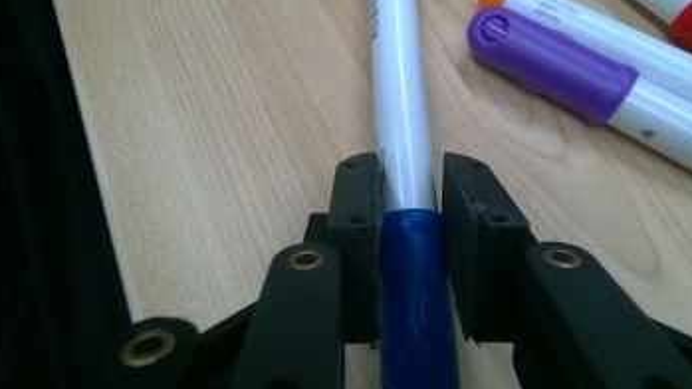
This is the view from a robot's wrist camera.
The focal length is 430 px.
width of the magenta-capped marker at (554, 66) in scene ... 1.7 cm
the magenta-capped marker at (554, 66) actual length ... 4.5 cm
